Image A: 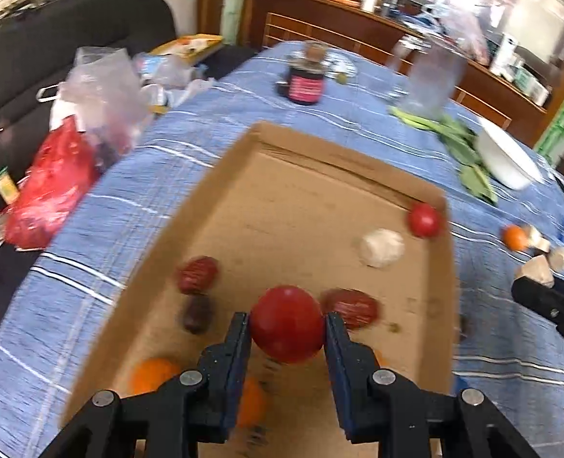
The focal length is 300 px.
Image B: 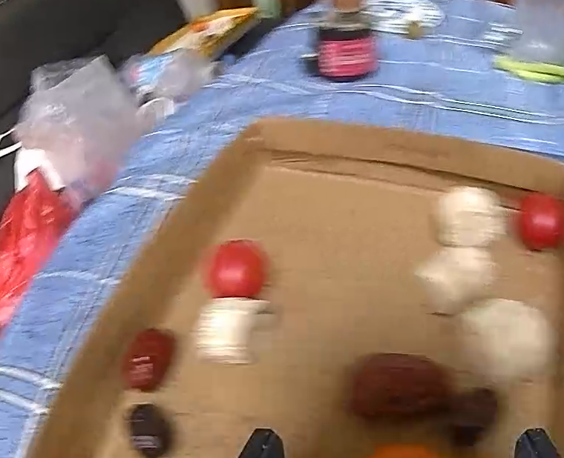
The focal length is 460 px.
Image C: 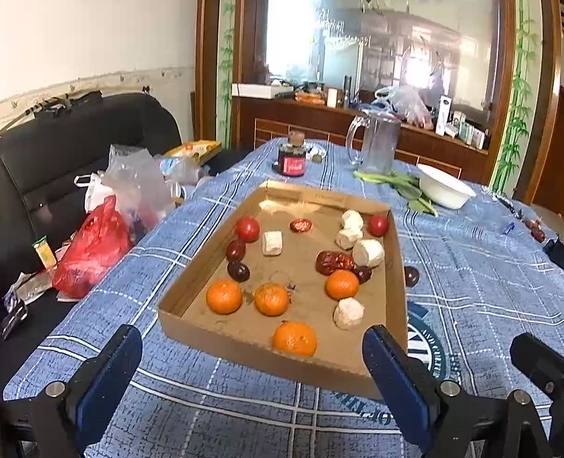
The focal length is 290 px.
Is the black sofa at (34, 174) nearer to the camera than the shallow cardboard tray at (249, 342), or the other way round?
shallow cardboard tray

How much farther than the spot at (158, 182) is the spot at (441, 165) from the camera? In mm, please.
241

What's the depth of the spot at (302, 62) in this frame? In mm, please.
1344

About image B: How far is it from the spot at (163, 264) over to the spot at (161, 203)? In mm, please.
74

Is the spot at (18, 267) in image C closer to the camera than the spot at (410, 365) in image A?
No

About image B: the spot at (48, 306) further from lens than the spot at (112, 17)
No

